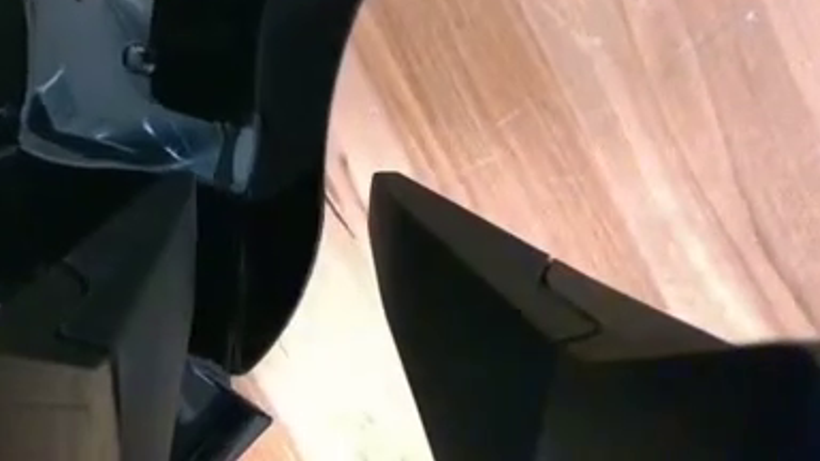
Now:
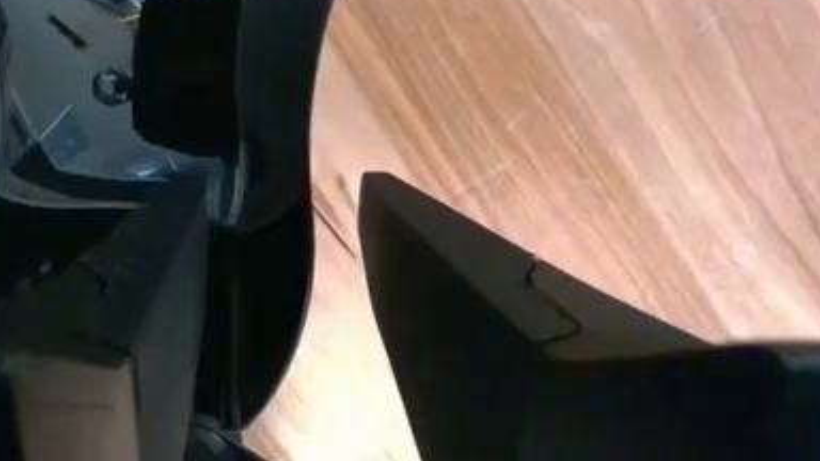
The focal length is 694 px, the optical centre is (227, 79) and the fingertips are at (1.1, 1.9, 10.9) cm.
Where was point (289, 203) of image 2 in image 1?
[298, 174]
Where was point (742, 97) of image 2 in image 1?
[707, 114]
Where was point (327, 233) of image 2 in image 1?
[329, 209]
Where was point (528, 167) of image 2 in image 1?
[514, 162]
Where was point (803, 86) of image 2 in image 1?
[762, 109]
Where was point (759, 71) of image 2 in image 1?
[725, 92]
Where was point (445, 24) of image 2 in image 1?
[452, 27]
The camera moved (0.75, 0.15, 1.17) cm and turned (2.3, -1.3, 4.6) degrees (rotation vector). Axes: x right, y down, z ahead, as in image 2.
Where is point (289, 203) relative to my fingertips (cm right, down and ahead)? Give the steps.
Match in image 1: (298, 174)
Lens distortion: small
Without the rotation = (298, 174) rotated by (-2.3, 1.3, -4.6) degrees = (323, 196)
Parallax in x = 323 - 289 = 34 px
Pixels from centre = 323 - 227 = 96 px
Depth = (focal length * move right - pixels from centre * move ahead) / parallax = (694 * 0.75 - 96 * 1.17) / 34 = (520.5 - 112.32) / 34 = 408.18 / 34 = 12.0 cm
Right of the camera = (x - centre x) * depth / focal length = (289 - 227) * 12.0 / 694 = 1.1 cm
Down from the camera = (y - centre y) * depth / focal length = (203 - 79) * 12.0 / 694 = 2.1 cm
Offset = (right, down, depth) - fingertips = (1.1, 2.1, 12.0) - (1.1, 1.9, 10.9) = (0.0, 0.2, 1.1) cm
Between the fingers? maybe
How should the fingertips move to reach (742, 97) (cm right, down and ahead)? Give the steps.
Match in image 1: (707, 114)
Lens distortion: small
Without the rotation = (707, 114) rotated by (-2.3, 1.3, -4.6) degrees = (734, 103)
Parallax in x = 734 - 742 = -8 px, too small to triangulate
Depth by eye: about 11.4 cm
Right of the camera = (x - centre x) * depth / focal length = (742 - 227) * 11.4 / 694 = 8.5 cm
Down from the camera = (y - centre y) * depth / focal length = (97 - 79) * 11.4 / 694 = 0.3 cm
Offset = (right, down, depth) - fingertips = (8.5, 0.3, 11.4) - (1.1, 1.9, 10.9) = (7.4, -1.6, 0.5) cm
Between the fingers? no
